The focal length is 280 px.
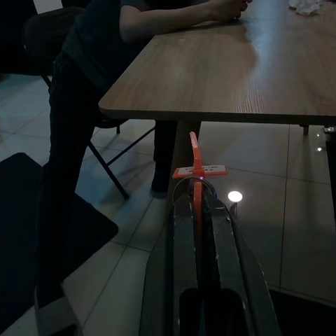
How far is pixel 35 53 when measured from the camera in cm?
106.8

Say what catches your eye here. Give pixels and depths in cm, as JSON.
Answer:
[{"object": "orange key tag", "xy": [194, 168], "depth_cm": 11.8}]

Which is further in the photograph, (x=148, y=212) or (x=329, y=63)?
(x=148, y=212)

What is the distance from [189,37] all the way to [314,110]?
0.450 m

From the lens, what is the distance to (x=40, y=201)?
942 mm

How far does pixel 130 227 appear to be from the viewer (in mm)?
1181

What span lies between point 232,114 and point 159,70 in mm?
223

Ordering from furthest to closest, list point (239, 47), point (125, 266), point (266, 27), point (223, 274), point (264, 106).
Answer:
point (125, 266) → point (266, 27) → point (239, 47) → point (264, 106) → point (223, 274)

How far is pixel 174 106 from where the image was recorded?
1.431ft

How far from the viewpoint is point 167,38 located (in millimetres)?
738

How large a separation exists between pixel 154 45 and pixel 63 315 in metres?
0.817

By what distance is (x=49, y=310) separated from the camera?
0.867 meters

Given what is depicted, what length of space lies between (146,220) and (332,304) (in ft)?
2.372

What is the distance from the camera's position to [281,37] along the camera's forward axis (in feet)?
2.193

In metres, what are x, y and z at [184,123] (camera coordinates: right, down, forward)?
(0.035, -0.092, 0.584)

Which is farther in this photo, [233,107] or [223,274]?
[233,107]

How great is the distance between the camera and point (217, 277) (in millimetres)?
67

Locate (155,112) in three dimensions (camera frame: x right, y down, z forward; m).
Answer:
(-0.019, -0.084, 0.428)
